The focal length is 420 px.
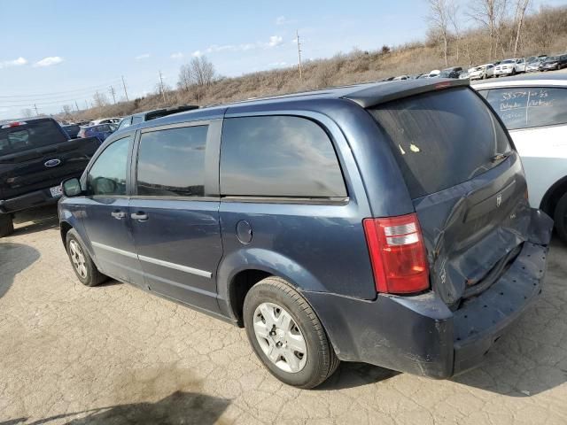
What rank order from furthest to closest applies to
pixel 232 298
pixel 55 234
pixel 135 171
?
1. pixel 55 234
2. pixel 135 171
3. pixel 232 298

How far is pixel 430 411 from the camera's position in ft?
7.81

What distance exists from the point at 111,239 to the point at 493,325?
3.23 metres

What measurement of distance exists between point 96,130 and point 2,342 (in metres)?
20.7

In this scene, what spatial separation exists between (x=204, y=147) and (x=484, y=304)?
1.99m

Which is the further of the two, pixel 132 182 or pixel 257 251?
pixel 132 182

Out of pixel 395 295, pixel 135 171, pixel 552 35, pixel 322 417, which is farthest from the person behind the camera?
pixel 552 35

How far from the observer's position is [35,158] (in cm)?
733

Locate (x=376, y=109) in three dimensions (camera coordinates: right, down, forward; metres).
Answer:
(0.49, -0.54, 2.24)

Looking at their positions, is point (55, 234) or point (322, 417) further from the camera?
point (55, 234)

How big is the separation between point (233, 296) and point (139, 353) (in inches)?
44.5

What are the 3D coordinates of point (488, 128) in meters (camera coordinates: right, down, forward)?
(1.35, -0.55, 2.79)

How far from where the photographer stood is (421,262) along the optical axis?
2.06 meters

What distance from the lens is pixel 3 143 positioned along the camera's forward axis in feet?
26.0

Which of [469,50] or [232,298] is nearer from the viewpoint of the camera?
[232,298]

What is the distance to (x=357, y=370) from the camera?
280 centimetres

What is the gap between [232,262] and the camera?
2715 mm

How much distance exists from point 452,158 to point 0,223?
26.1 ft

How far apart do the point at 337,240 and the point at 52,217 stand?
8.24m

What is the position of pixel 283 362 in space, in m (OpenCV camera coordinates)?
(0.00, 0.96, 2.72)

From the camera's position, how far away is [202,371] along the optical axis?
10.1ft

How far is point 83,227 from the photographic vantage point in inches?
173

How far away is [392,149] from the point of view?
213 cm
